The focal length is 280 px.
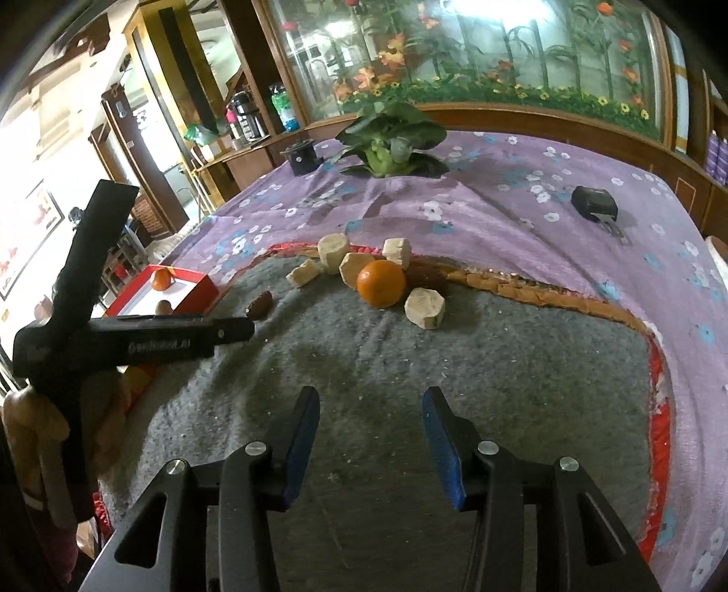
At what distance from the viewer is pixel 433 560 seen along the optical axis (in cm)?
9.7

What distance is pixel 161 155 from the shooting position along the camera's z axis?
2.684 metres

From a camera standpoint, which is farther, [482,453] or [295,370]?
[295,370]

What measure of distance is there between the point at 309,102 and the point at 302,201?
1.270 meters

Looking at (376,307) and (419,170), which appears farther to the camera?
(419,170)

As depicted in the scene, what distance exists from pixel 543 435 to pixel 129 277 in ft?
12.840

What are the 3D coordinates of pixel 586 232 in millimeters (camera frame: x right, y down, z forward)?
(223, -93, 210)

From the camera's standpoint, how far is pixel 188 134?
1328mm

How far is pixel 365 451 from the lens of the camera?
14.3cm

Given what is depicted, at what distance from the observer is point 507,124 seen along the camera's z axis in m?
0.812

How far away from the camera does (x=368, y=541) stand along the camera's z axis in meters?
0.110

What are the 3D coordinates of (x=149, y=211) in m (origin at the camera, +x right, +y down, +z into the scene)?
(-3.062, -1.588, 2.816)

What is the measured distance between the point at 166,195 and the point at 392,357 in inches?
159.19

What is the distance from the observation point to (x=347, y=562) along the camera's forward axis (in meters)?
0.104

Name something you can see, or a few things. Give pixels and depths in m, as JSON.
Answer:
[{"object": "chunks", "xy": [333, 253], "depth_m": 0.216}, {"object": "date", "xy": [260, 304], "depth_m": 0.229}]

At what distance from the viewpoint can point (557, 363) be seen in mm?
141

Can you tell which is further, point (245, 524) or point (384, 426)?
point (384, 426)

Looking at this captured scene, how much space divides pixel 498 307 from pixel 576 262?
0.101m
